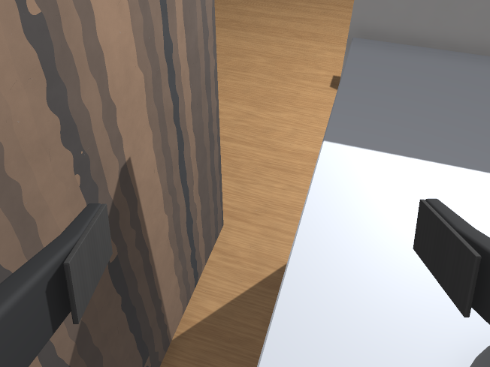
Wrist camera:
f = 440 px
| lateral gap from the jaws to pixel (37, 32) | Left by 22.6 centimeters |
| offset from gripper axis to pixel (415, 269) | Right by 19.9 centimeters and down by 21.1 centimeters |
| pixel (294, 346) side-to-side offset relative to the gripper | Right by 5.0 centimeters |
